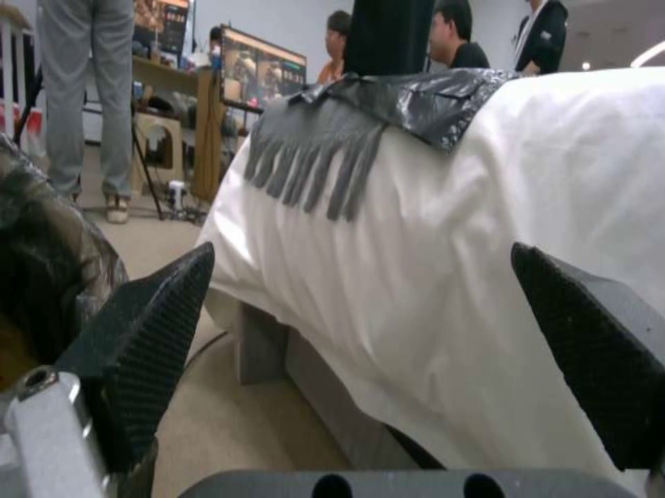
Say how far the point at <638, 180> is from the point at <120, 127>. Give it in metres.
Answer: 1.745 m.
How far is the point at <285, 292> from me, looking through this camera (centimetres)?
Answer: 53.8 cm.
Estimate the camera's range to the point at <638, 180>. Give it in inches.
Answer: 9.8 in.
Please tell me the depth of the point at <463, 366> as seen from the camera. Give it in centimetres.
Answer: 33.3 cm.
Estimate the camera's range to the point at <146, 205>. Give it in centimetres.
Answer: 192.5 cm.
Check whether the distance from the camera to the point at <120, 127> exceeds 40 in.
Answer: Yep.
